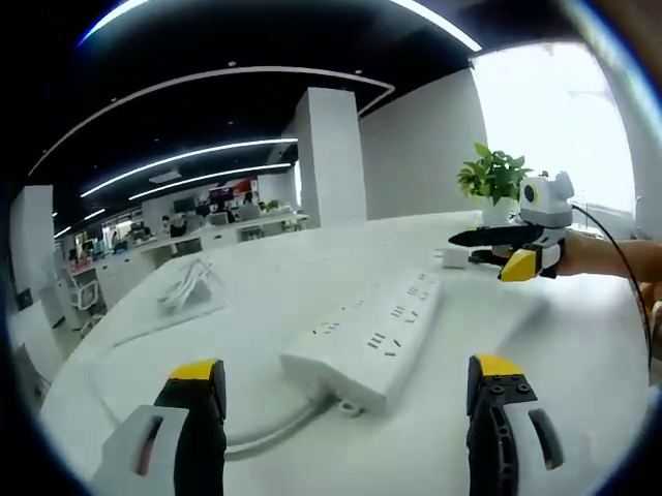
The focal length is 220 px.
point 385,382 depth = 11.8 centimetres
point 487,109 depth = 155.0 centimetres
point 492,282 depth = 27.0 centimetres
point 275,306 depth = 28.5 centimetres
